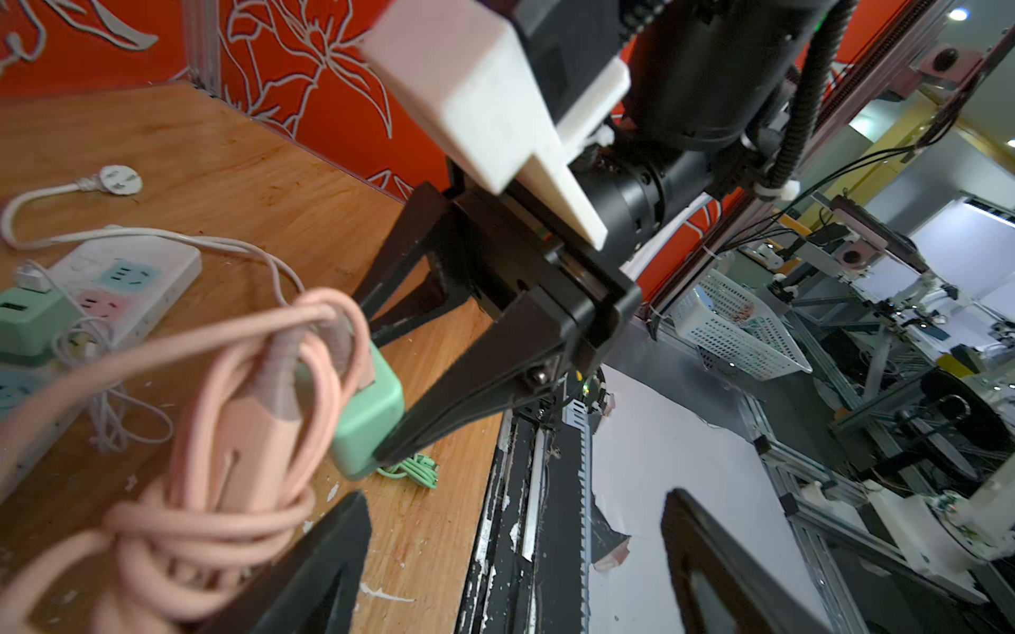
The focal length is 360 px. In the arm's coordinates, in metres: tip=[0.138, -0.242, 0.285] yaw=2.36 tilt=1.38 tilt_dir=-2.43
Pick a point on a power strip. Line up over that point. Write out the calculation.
Power strip: pixel (125, 276)
Spot straight below the gripper: below the image
Gap right in the image ≈ -0.295 m
Gap up in the image ≈ 0.237 m
Image right, in the arm's axes = (cos(yaw), sin(yaw)) = (cos(2.36), sin(2.36)) = (-0.710, 0.704)
Image up, in the arm's axes = (-sin(yaw), cos(yaw)) = (-0.704, -0.710)
Move = gap right × image right + gap up × image up = -0.295 × (-0.710, 0.704) + 0.237 × (-0.704, -0.710) = (0.043, -0.376) m
New position = tip + move = (0.138, -0.242) + (0.043, -0.376) = (0.181, -0.618) m
Distance to move = √(0.043² + (-0.376)²) = 0.378 m
Lined up already (within 0.02 m)? 0.378 ≥ 0.02, so no
